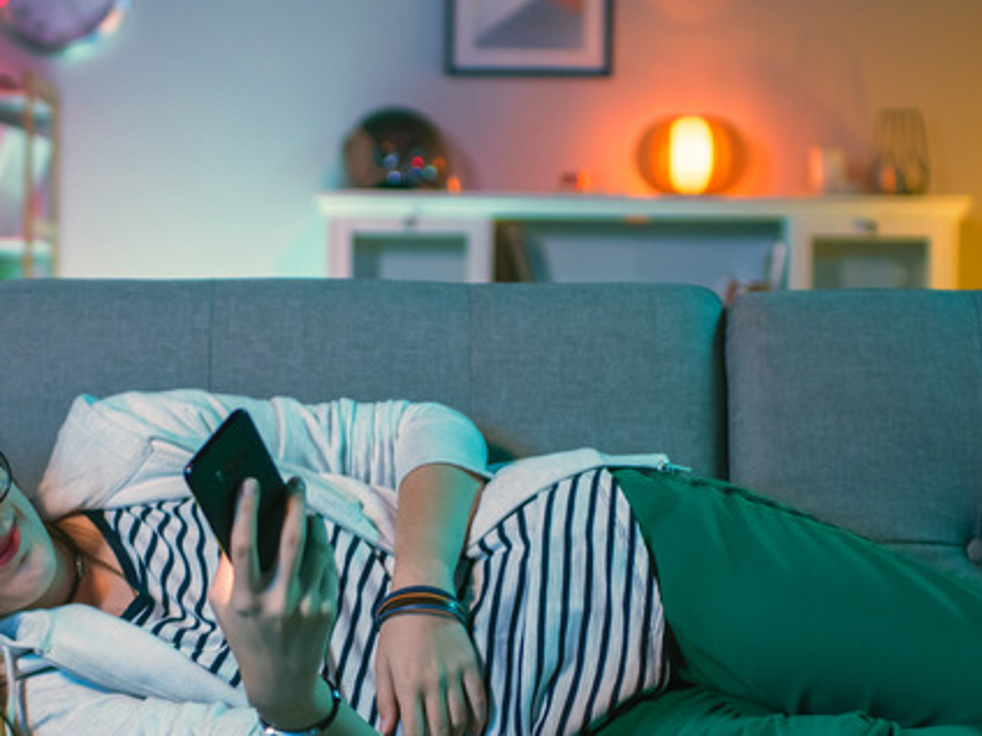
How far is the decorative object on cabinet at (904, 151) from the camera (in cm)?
391.6
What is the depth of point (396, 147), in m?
3.865
